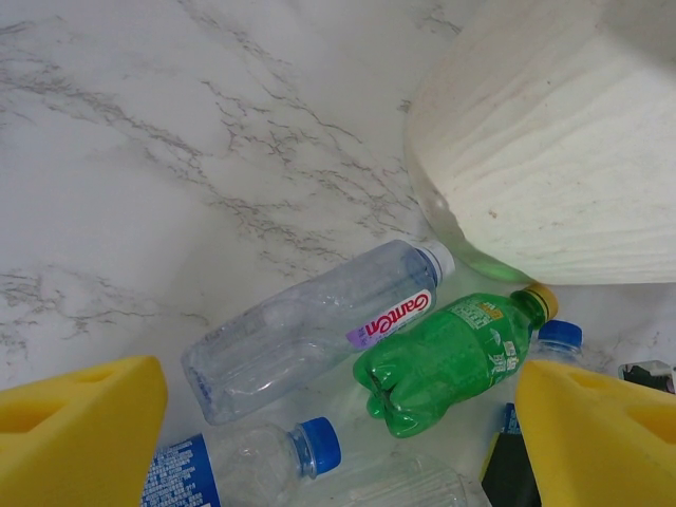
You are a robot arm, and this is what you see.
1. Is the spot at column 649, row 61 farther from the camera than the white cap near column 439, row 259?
no
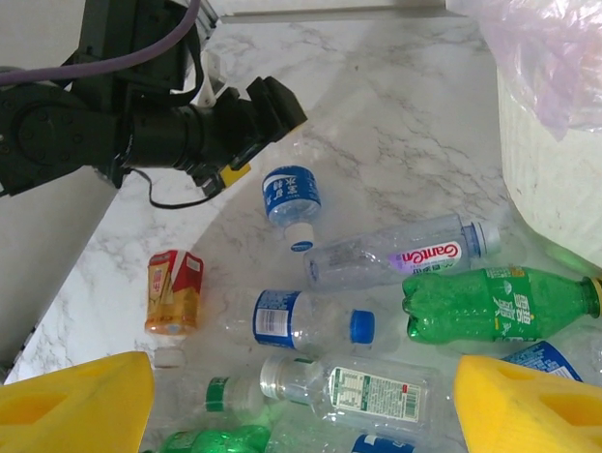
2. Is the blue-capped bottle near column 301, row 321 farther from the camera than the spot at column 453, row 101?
no
